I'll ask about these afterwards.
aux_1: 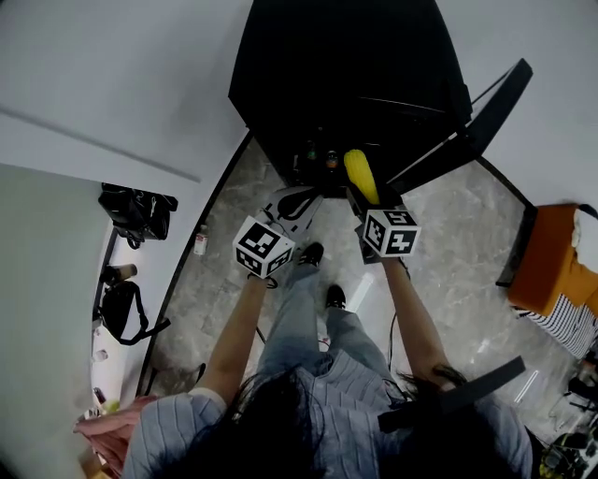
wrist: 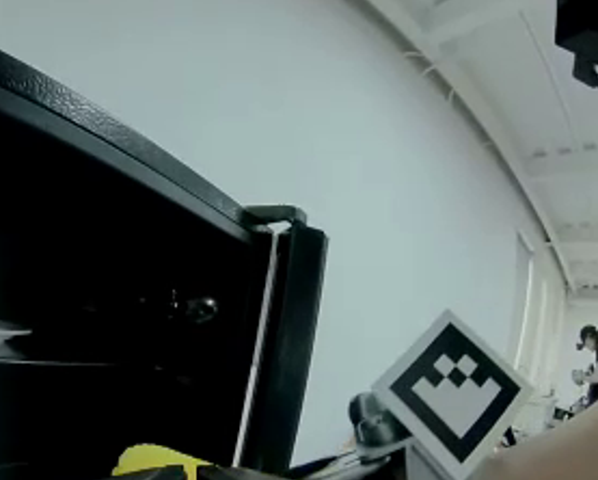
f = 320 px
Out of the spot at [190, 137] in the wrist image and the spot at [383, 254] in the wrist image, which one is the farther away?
spot at [383, 254] in the wrist image

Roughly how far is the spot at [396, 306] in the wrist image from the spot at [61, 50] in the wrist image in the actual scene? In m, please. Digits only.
1.71

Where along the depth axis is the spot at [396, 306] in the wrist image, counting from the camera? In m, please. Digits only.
1.65

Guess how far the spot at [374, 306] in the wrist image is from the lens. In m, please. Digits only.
1.54

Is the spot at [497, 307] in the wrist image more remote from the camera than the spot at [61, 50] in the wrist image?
yep

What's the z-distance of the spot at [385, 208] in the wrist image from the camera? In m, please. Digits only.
1.65

